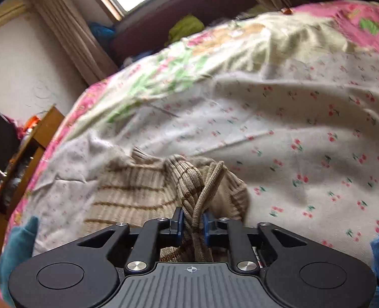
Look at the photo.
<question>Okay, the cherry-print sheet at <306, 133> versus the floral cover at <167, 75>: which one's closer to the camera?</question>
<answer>cherry-print sheet</answer>
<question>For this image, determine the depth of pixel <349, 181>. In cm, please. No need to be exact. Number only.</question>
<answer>14</answer>
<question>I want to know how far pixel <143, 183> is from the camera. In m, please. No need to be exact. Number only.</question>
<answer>0.19</answer>
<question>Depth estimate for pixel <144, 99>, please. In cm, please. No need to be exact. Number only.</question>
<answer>45</answer>
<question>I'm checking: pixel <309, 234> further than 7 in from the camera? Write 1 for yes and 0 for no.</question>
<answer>0</answer>
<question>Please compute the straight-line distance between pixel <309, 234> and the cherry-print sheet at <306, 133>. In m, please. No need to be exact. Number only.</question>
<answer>0.12</answer>
